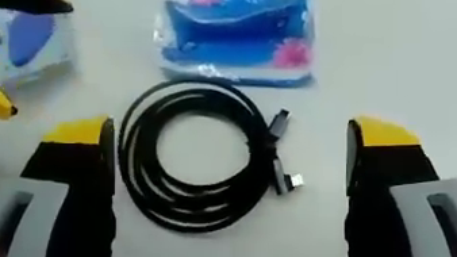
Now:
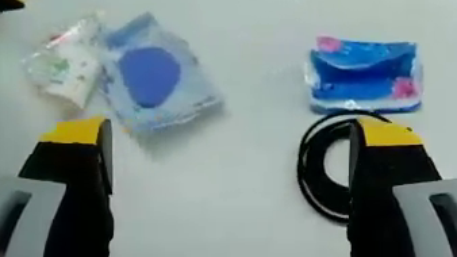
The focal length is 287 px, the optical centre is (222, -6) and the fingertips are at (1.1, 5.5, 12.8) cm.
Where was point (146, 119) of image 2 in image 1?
[10, 76]
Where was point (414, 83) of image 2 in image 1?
[306, 47]
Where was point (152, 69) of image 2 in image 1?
[31, 28]
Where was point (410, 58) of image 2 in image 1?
[299, 13]
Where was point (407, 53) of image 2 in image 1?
[294, 5]
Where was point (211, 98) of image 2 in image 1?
[66, 55]
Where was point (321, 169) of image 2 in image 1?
[148, 150]
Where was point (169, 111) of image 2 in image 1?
[30, 69]
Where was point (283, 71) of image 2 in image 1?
[148, 27]
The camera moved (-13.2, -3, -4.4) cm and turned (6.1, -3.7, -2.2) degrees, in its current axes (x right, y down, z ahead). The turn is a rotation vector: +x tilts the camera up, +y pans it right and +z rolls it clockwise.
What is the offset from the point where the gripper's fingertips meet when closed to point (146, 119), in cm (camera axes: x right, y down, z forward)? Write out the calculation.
Match in image 1: (10, 76)
Lens distortion: too large to triangulate
Estimated depth ≈ 27.7 cm
Right of the camera ≈ -8.1 cm
Down from the camera ≈ 13.4 cm
From the fingertips = (right, down, depth) − fingertips = (-8.1, 13.4, 27.7) − (1.1, 5.5, 12.8) = (-9.2, 7.9, 14.9) cm
Would the fingertips close on that exact spot? no
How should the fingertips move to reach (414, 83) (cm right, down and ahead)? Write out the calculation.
Match in image 1: (306, 47)
Lens distortion: too large to triangulate
Estimated depth ≈ 25.8 cm
Right of the camera ≈ 21.5 cm
Down from the camera ≈ 10.0 cm
From the fingertips = (right, down, depth) − fingertips = (21.5, 10.0, 25.8) − (1.1, 5.5, 12.8) = (20.4, 4.5, 13.0) cm
Would the fingertips close on that exact spot? no
